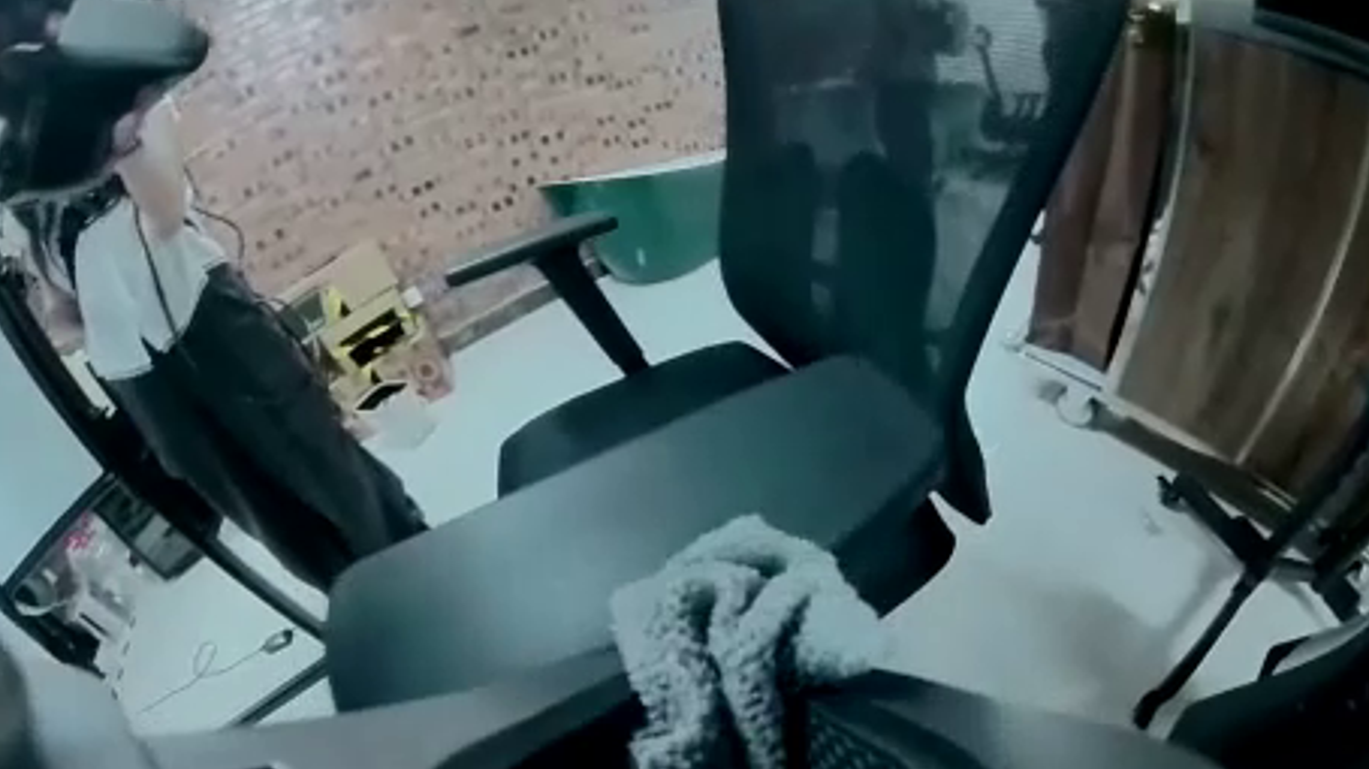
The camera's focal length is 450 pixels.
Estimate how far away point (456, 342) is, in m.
2.572
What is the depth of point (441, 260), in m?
2.350
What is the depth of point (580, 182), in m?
2.321
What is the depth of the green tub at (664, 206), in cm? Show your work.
True size ≈ 66.7 cm
Edges: (630, 168), (650, 281)
Size in pixels = √((650 − 630)² + (281 − 168)²) = 115 px
Distance = focal length × true size ÷ size in pixels = 450 × 66.7 ÷ 115 = 261.0 cm
